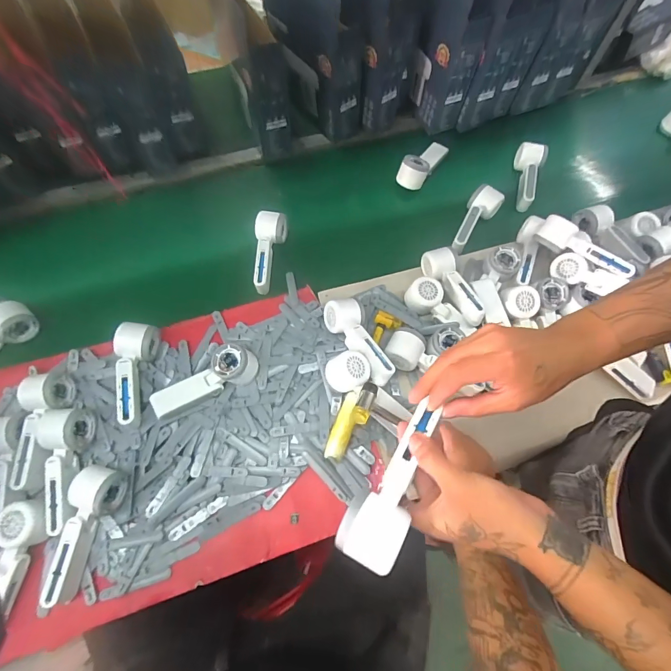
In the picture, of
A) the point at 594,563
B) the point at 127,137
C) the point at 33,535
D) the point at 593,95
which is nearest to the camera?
the point at 594,563

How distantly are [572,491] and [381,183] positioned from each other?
26.96 inches

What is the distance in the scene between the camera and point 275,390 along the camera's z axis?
62.7 cm

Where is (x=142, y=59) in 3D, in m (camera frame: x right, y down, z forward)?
(-0.339, -0.484, 0.675)

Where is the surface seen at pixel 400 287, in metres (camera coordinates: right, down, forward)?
(0.124, -0.092, 0.734)

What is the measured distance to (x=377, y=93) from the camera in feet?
2.727

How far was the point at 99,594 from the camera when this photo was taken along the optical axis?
0.516 m

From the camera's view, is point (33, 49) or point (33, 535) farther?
point (33, 49)

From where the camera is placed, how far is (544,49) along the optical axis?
2.739 feet

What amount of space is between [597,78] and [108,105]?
1.232 m

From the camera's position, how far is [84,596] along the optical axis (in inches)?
20.07

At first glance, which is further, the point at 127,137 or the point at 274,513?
the point at 127,137

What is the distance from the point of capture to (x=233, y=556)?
1.782ft

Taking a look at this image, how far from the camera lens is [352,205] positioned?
844 millimetres

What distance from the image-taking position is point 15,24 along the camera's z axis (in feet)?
1.981

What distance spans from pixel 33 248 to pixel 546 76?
1.221 meters

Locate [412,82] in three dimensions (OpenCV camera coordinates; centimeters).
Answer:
(17.9, -58.4, 88.9)

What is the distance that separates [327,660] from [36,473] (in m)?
0.482

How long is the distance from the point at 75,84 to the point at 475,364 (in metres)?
0.838

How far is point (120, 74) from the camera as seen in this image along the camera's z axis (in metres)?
0.690

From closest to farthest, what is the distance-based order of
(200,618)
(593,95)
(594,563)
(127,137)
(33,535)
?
1. (594,563)
2. (33,535)
3. (200,618)
4. (127,137)
5. (593,95)

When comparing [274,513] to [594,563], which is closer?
[594,563]

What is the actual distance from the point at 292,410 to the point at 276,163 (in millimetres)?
560
